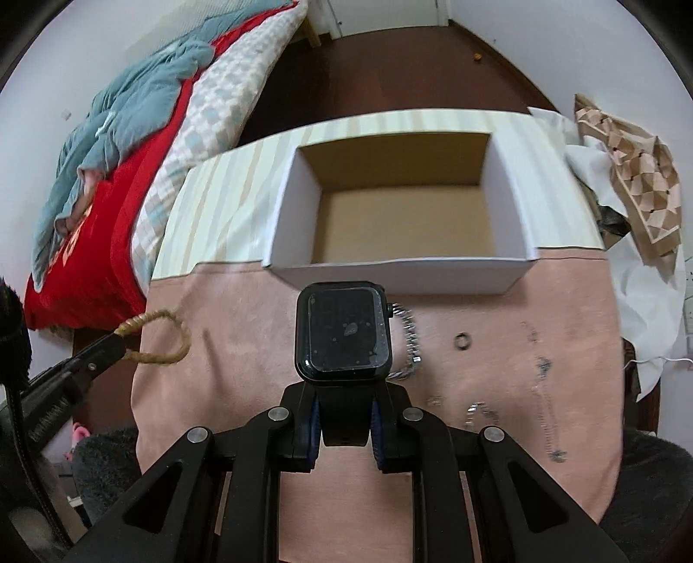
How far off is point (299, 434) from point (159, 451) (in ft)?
1.039

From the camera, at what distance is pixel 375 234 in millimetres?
243

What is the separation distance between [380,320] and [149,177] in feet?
1.602

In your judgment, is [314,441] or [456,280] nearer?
[314,441]

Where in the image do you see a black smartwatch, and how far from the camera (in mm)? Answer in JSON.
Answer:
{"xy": [343, 331], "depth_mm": 81}

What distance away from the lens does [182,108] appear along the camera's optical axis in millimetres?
424

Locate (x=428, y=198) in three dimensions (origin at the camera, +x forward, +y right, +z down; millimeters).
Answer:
(240, 81, -94)

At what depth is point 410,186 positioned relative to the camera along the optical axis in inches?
9.74

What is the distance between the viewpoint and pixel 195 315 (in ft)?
0.882

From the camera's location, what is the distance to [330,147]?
0.212 m

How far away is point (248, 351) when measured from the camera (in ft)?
0.797

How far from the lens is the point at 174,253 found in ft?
1.036

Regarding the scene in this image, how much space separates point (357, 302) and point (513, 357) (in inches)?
6.70

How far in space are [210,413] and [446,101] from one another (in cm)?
125.4

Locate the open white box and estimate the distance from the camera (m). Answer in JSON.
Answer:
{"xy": [403, 217], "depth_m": 0.241}

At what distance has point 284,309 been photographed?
0.805 feet

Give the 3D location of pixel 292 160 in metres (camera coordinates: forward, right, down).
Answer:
(0.205, -0.045, -0.115)

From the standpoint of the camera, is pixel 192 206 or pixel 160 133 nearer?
pixel 192 206

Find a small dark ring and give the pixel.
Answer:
(462, 341)

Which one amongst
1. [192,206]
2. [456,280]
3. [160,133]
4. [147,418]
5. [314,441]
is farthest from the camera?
[160,133]

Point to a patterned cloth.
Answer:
(633,173)
